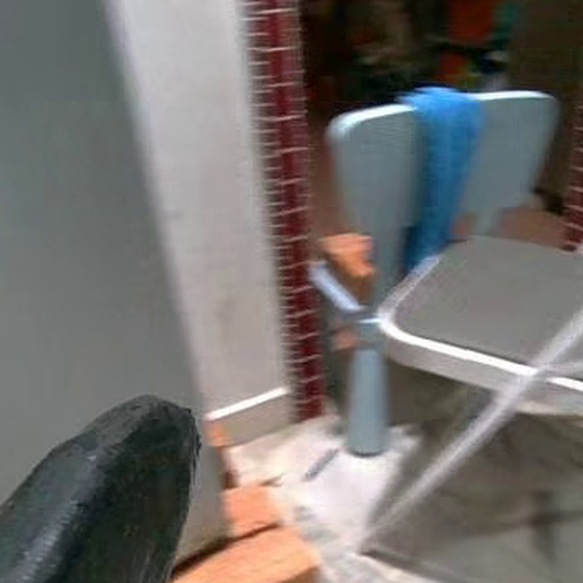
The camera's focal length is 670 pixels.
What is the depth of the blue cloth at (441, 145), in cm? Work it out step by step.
Actual size: about 23.8 cm
Edges: (441, 88), (442, 247)
Apparent size = sqrt((442 - 441)^2 + (247 - 88)^2) = 159 px
Distance from the camera = focal length * actual size / apparent size = 670 * 23.8 / 159 = 100.3 cm
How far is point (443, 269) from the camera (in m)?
1.03
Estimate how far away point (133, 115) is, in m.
0.59
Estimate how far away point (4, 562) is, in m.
0.06
